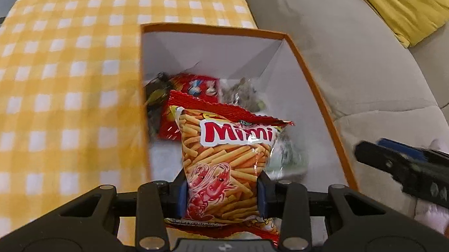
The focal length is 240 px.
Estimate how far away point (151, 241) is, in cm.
6.0
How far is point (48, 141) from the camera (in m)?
0.272
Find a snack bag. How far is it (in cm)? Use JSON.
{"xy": [228, 143], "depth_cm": 12.3}
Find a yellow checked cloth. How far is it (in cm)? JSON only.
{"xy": [53, 119], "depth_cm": 29.0}
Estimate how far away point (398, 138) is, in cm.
50.1
